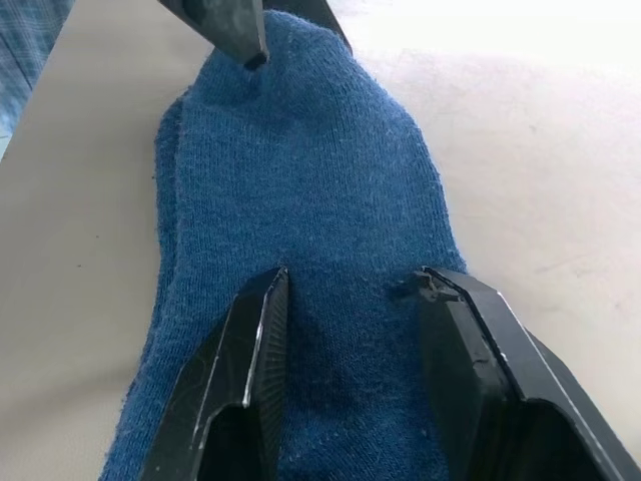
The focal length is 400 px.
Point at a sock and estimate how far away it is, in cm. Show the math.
Location: (292, 165)
Endpoints: (160, 244), (464, 268)
Size in the image = sqrt((464 - 160)^2 + (268 - 244)^2) = 305 px
Real size: about 8.1 cm
Distance from the camera = focal length * real size / size in the image = 400 * 8.1 / 305 = 10.6 cm
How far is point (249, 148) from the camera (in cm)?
11.7
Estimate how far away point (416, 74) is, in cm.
16.7
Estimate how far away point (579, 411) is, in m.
0.056
